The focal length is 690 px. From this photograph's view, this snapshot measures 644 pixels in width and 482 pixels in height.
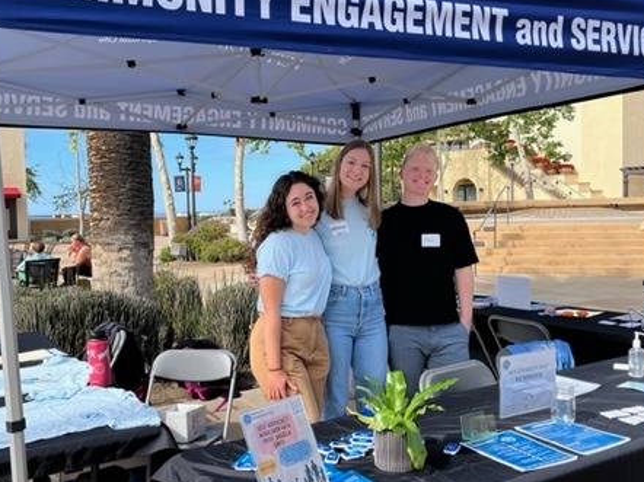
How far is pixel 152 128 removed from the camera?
5658 mm

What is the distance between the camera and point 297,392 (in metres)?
2.92

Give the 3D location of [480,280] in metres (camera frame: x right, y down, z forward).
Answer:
(3.28, 0.82, 14.38)

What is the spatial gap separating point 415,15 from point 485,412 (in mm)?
1542

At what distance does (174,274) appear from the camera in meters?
8.74

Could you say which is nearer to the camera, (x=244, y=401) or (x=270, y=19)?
(x=270, y=19)

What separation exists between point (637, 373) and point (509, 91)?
240 centimetres

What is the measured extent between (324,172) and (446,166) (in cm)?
1284

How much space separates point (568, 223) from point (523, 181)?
15.5m

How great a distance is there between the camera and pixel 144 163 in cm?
648

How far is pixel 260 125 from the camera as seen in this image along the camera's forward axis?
6163 millimetres

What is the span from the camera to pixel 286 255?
2.88 meters

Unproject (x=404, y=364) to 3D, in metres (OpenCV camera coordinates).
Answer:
(0.40, 0.60, 3.33)

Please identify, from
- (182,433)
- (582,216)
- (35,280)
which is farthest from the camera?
(582,216)

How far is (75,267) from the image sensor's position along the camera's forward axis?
34.1 feet

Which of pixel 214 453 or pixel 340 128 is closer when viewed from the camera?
pixel 214 453

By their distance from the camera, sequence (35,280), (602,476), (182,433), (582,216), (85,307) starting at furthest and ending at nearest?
(582,216)
(35,280)
(85,307)
(182,433)
(602,476)

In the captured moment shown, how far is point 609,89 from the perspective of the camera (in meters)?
4.25

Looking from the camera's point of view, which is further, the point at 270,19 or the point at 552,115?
the point at 552,115

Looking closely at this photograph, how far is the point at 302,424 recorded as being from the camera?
6.26 feet

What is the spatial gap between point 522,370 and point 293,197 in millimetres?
1150

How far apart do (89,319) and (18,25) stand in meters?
4.08

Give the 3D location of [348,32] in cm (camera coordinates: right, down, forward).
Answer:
(10, -75, 248)
